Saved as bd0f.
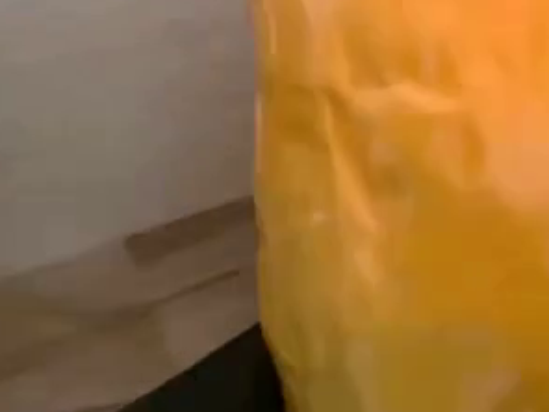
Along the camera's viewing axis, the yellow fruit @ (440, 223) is 2.5 inches out.
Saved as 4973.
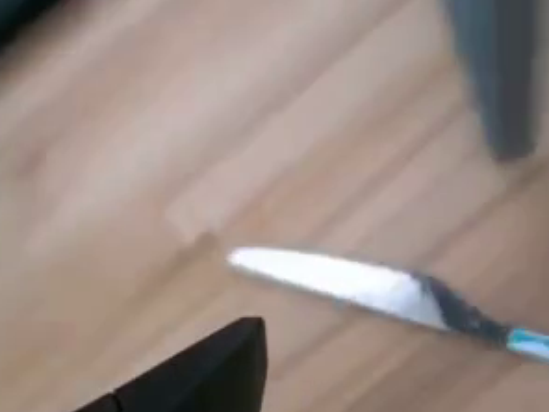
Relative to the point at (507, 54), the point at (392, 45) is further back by 3.9 inches.
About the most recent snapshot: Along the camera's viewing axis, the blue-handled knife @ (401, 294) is 8.3 inches out.
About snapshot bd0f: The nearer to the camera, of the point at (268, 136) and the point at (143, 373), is the point at (268, 136).
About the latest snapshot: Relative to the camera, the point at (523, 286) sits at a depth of 7.7 inches.
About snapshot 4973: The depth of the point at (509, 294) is 7.8 inches.
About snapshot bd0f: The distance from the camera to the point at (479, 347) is 2.6 inches.
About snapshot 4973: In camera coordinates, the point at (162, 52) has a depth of 11.5 inches.
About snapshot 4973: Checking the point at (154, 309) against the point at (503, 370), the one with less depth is the point at (503, 370).
